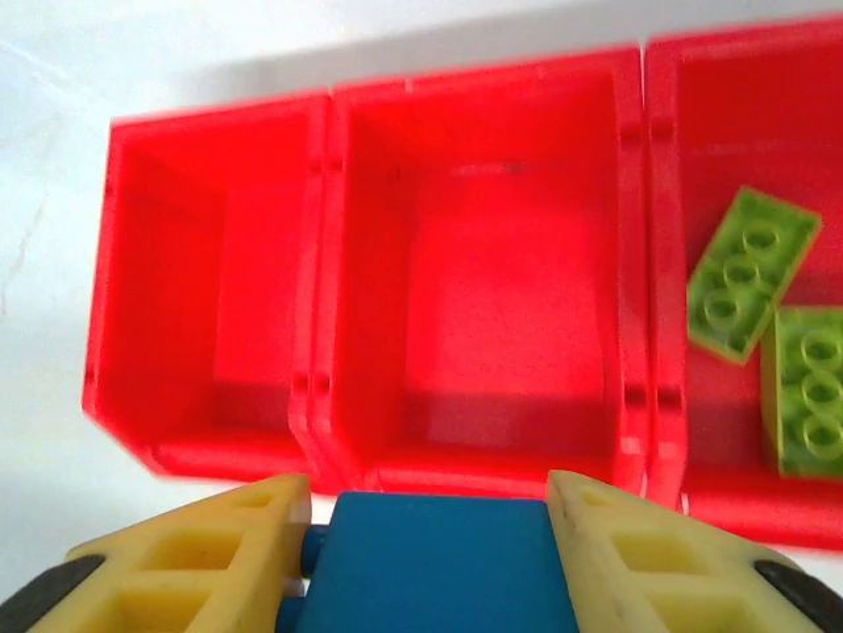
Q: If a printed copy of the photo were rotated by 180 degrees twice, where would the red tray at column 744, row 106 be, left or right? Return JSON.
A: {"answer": "right"}
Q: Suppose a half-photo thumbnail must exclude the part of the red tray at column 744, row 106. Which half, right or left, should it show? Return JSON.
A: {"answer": "left"}
